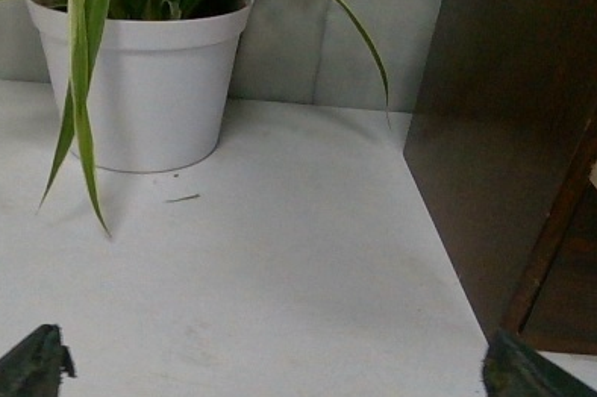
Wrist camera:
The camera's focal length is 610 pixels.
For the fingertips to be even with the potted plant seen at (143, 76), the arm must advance 369mm.
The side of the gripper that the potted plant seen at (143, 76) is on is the left.
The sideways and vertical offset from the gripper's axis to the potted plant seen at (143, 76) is 59mm to the left and 55mm down.
